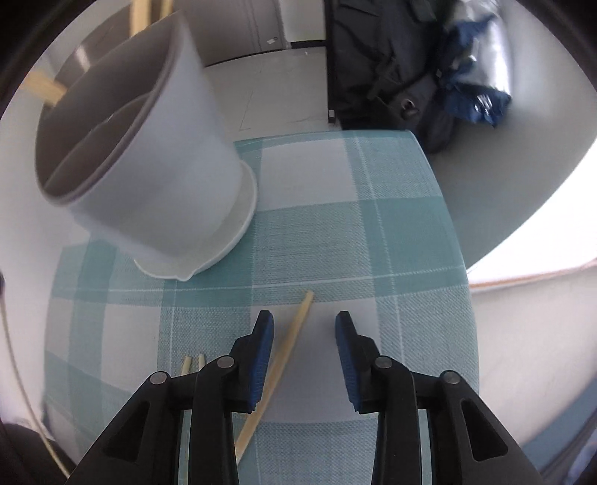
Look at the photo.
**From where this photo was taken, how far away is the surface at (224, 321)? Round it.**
Estimated at 13 cm.

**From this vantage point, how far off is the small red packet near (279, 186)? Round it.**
No small red packet in view, so I can't say.

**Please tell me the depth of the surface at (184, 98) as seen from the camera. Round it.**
Roughly 7 cm from the viewpoint.

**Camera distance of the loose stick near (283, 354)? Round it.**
I'd say 12 cm.

